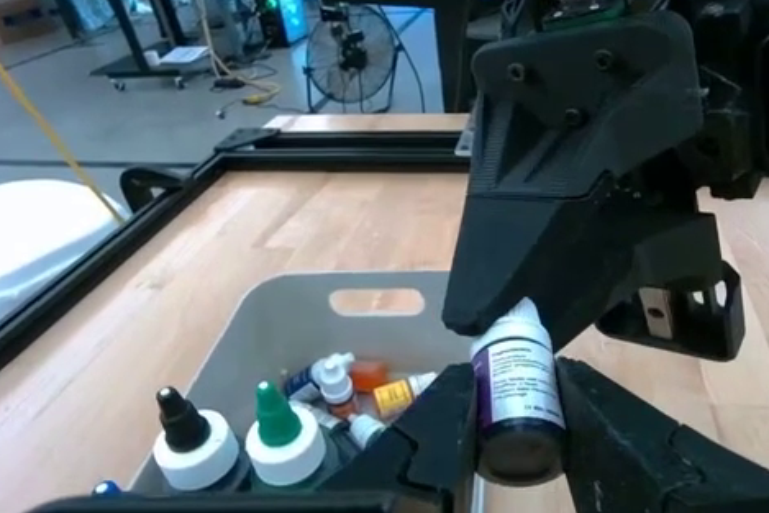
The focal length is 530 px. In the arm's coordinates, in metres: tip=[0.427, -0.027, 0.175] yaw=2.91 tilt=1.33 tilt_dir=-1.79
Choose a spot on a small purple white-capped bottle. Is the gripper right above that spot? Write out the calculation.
Small purple white-capped bottle: pixel (518, 394)
Spot straight below the gripper: (510, 375)
Error right in the picture ≈ 0.001 m
Error up in the picture ≈ -0.012 m
Picture right, in the arm's axes = (cos(yaw), sin(yaw)) = (cos(2.91), sin(2.91)) = (-0.973, 0.230)
Picture up, in the arm's axes = (-sin(yaw), cos(yaw)) = (-0.230, -0.973)
Move = error right * picture right + error up * picture up = 0.001 * (-0.973, 0.230) + (-0.012) * (-0.230, -0.973) = (0.002, 0.012) m
Goal = tip + move = (0.427, -0.027) + (0.002, 0.012) = (0.429, -0.015) m
Distance to move = sqrt(0.002^2 + 0.012^2) = 0.012 m
Lined up (within 0.02 m)? 0.012 < 0.02, so yes
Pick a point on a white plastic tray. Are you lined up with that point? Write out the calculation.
White plastic tray: pixel (286, 317)
Spot straight below the gripper: (510, 375)
Error right in the picture ≈ -0.122 m
Error up in the picture ≈ 0.174 m
Picture right, in the arm's axes = (cos(yaw), sin(yaw)) = (cos(2.91), sin(2.91)) = (-0.973, 0.230)
Picture up, in the arm's axes = (-sin(yaw), cos(yaw)) = (-0.230, -0.973)
Move = error right * picture right + error up * picture up = -0.122 * (-0.973, 0.230) + 0.174 * (-0.230, -0.973) = (0.079, -0.197) m
Goal = tip + move = (0.427, -0.027) + (0.079, -0.197) = (0.506, -0.224) m
Distance to move = sqrt(0.079^2 + (-0.197)^2) = 0.212 m
Lined up (within 0.02 m)? 0.212 >= 0.02, so no
